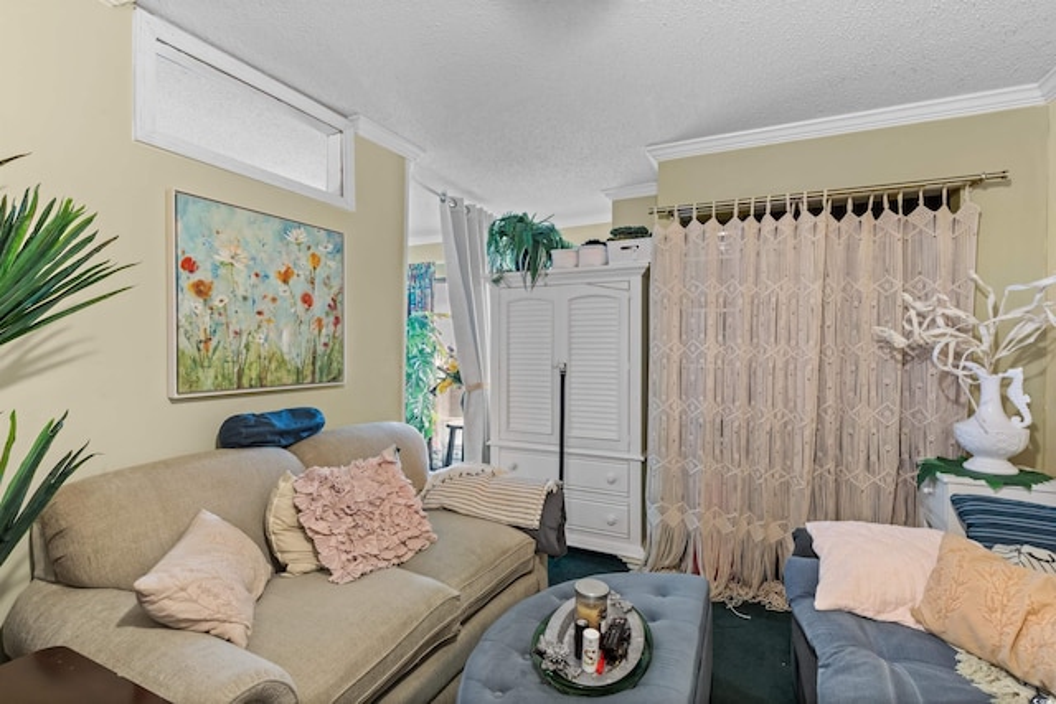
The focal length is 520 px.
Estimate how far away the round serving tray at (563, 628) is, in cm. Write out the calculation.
Edges: (532, 644), (654, 645)
Actual size ≈ 33.5 cm
Size in the image = √((654 − 532)² + (645 − 644)²) = 122 px
Depth = focal length × actual size ÷ size in the image = 520 × 33.5 ÷ 122 = 142.8 cm
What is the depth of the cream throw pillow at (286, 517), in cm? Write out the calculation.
Edges: (283, 473), (310, 572)
Actual size ≈ 36.5 cm
Size in the image = √((310 − 283)² + (572 − 473)²) = 103 px
Depth = focal length × actual size ÷ size in the image = 520 × 36.5 ÷ 103 = 184.3 cm
